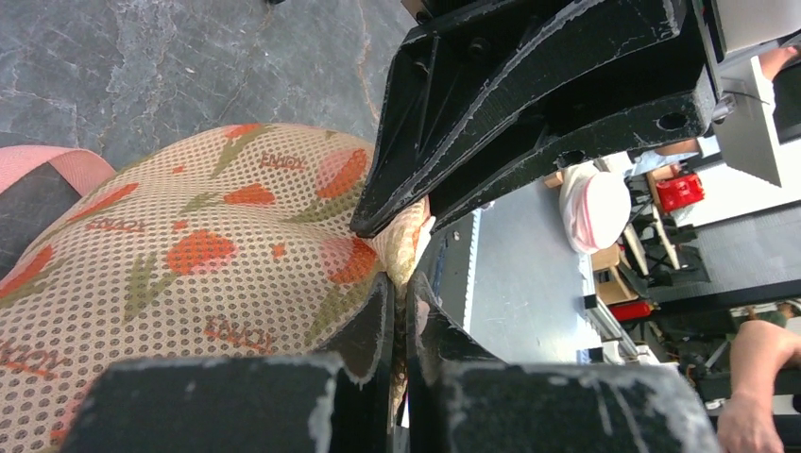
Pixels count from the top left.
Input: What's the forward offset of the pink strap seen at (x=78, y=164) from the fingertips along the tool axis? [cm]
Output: 8.0
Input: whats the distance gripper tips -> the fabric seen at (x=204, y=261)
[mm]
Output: 68
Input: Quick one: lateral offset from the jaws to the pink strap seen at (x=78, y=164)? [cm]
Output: left 16.8
